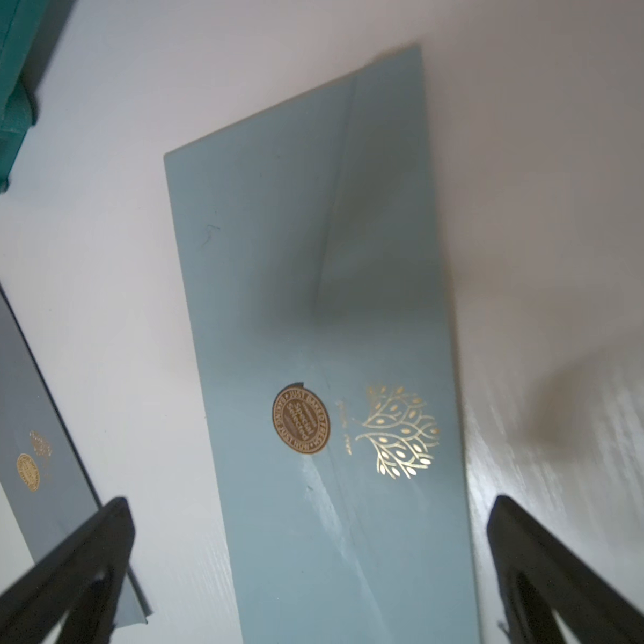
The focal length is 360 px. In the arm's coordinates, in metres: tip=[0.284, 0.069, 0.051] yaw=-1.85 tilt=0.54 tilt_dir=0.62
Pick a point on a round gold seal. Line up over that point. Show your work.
Round gold seal: pixel (299, 410)
Going straight down, the gripper lands at: (360, 442)
Error right in the image ≈ -0.026 m
Error up in the image ≈ 0.007 m
Image right, in the arm's axes = (cos(yaw), sin(yaw)) = (cos(-1.85), sin(-1.85)) = (-0.276, -0.961)
Image up, in the arm's axes = (-sin(yaw), cos(yaw)) = (0.961, -0.276)
Move = error right × image right + error up × image up = -0.026 × (-0.276, -0.961) + 0.007 × (0.961, -0.276) = (0.014, 0.023) m
New position = tip + move = (0.284, 0.069) + (0.014, 0.023) = (0.298, 0.092) m
Length of the move = √(0.014² + 0.023²) = 0.027 m
Lined up before moving (within 0.02 m)? 0.027 ≥ 0.02, so no
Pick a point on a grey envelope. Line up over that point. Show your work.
Grey envelope: pixel (52, 497)
Going straight down, the gripper lands at: (360, 442)
Error right in the image ≈ -0.214 m
Error up in the image ≈ -0.086 m
Image right, in the arm's axes = (cos(yaw), sin(yaw)) = (cos(-1.85), sin(-1.85)) = (-0.276, -0.961)
Image up, in the arm's axes = (-sin(yaw), cos(yaw)) = (0.961, -0.276)
Move = error right × image right + error up × image up = -0.214 × (-0.276, -0.961) + (-0.086) × (0.961, -0.276) = (-0.024, 0.229) m
New position = tip + move = (0.284, 0.069) + (-0.024, 0.229) = (0.260, 0.298) m
Length of the move = √((-0.024)² + 0.229²) = 0.230 m
Lined up before moving (within 0.02 m)? 0.230 ≥ 0.02, so no
